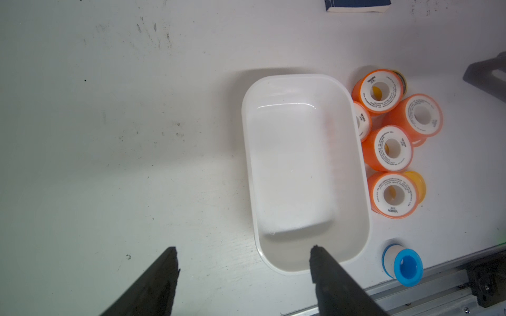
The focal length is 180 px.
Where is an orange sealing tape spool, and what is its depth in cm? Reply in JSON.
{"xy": [387, 148], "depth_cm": 30.4}
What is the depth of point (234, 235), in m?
0.276
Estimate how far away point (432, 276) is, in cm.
31.7
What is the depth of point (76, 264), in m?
0.244
